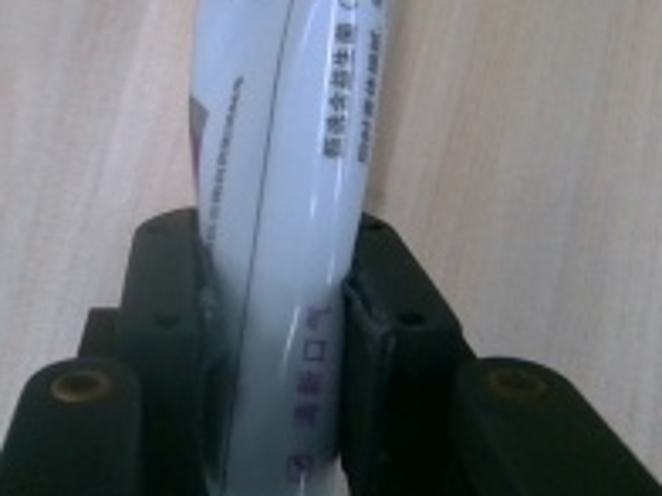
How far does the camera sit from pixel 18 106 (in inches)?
6.18

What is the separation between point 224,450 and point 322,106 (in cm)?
4.3

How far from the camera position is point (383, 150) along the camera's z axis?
173 millimetres

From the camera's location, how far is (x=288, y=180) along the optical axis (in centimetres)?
8.7

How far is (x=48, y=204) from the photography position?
155 millimetres

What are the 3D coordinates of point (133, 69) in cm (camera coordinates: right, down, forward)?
(-4.6, -4.2, 16.4)

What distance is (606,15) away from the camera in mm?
190

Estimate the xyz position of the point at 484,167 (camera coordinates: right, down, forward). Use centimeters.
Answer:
(3.4, -1.9, 17.8)

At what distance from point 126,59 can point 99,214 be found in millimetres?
37

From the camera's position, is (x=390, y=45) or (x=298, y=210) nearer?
(x=298, y=210)

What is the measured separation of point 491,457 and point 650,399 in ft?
0.405

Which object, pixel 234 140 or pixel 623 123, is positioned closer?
pixel 234 140

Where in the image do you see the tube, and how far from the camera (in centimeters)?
[292, 106], 8.7 centimeters

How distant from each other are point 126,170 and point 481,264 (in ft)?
0.271

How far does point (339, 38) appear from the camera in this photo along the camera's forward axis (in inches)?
3.42

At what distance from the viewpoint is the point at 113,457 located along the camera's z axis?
60mm

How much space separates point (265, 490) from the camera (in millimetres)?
88

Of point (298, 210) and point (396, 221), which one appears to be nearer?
point (298, 210)
